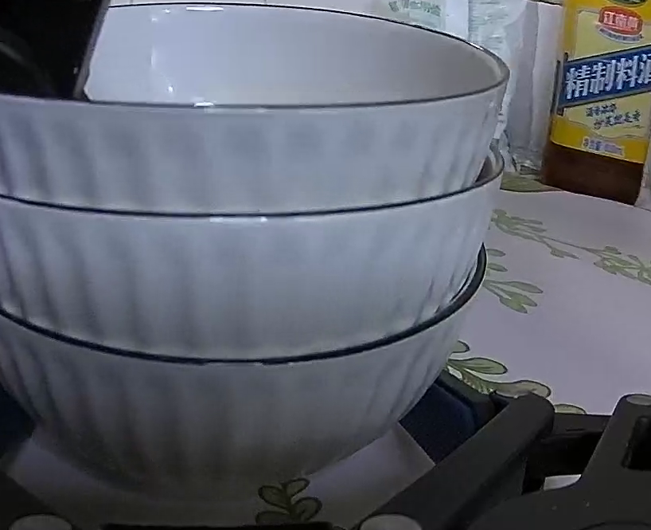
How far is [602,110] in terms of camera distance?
36.3 cm

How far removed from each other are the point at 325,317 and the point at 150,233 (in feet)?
0.083

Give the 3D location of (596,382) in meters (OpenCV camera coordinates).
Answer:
(0.096, 0.041, 0.191)

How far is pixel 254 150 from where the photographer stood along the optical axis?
0.063 metres

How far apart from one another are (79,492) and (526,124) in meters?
0.404

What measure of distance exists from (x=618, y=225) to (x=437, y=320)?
0.304 meters

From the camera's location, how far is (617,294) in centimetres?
25.6

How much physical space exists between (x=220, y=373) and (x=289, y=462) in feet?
0.084

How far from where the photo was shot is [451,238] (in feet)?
0.273

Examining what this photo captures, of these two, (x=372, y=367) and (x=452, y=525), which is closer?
(x=452, y=525)

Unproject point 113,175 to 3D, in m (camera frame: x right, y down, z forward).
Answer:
(-0.023, -0.010, 0.063)

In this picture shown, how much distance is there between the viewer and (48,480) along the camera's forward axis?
0.118 m

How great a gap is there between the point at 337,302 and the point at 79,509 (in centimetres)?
8.1

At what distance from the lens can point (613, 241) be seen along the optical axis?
12.43 inches

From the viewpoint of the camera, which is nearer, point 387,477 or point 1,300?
point 1,300

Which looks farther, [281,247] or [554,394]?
[554,394]

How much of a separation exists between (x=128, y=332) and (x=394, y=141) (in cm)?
4.1

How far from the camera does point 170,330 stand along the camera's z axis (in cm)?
7.3

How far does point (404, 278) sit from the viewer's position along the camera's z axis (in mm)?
80

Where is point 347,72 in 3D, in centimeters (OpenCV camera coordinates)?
(0.7, -4.8, 14.5)

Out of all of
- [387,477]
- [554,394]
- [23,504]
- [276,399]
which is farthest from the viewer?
[554,394]

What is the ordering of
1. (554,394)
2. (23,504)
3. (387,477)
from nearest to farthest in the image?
(23,504), (387,477), (554,394)

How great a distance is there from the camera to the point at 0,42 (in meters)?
0.070
